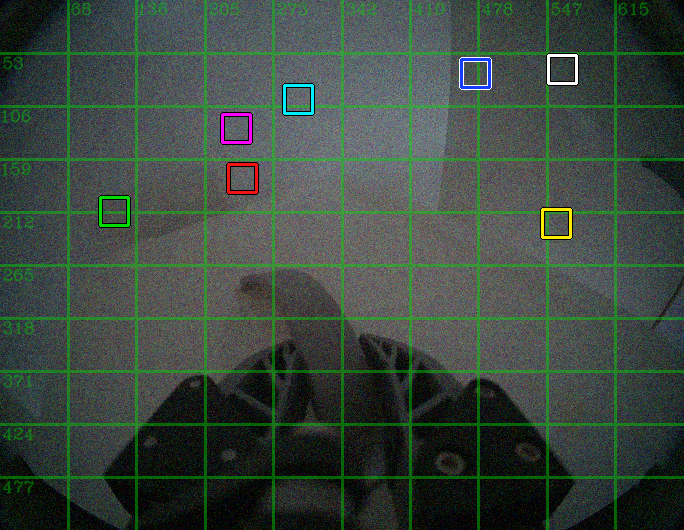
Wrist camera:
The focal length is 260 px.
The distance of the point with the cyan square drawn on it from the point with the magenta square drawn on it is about 0.097 m.
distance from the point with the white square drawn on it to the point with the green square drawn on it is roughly 0.664 m
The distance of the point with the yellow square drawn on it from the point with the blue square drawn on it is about 0.322 m.
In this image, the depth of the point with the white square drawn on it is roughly 0.306 m.
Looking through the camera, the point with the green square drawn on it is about 0.272 m away.
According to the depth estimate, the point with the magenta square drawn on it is 0.315 m from the camera.
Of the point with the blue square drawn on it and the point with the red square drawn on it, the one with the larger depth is the point with the blue square drawn on it.
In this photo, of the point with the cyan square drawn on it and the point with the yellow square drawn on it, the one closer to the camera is the point with the cyan square drawn on it.
